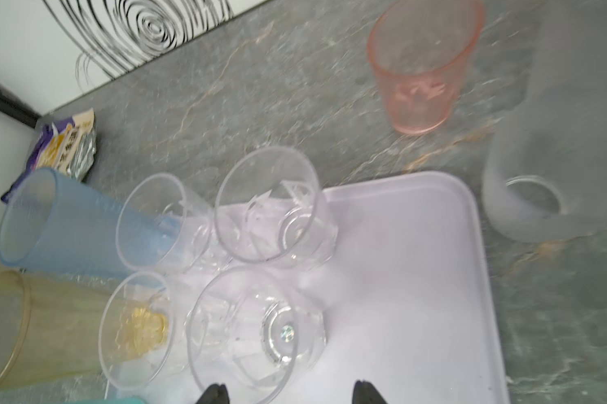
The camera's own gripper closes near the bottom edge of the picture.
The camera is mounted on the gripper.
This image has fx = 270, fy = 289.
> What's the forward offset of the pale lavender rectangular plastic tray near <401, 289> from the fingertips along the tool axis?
About 12.2 cm.
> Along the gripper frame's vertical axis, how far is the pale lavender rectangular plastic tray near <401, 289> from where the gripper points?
Down: 4.6 cm.
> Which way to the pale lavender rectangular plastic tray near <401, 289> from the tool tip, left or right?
Right.
